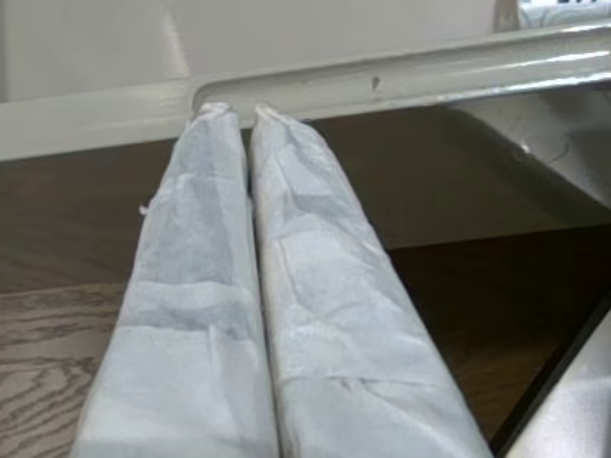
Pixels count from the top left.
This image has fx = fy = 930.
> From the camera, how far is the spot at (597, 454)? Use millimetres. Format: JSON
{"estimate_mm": 605}
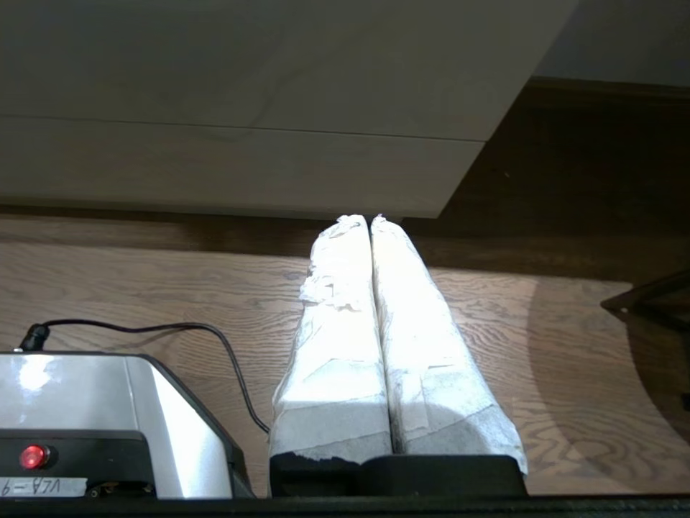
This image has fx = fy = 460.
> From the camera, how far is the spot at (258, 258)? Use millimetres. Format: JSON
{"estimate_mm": 890}
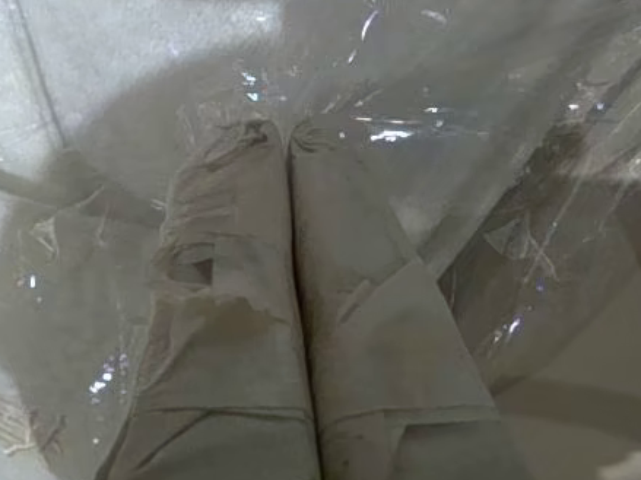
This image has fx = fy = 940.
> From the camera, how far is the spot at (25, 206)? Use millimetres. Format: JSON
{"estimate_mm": 149}
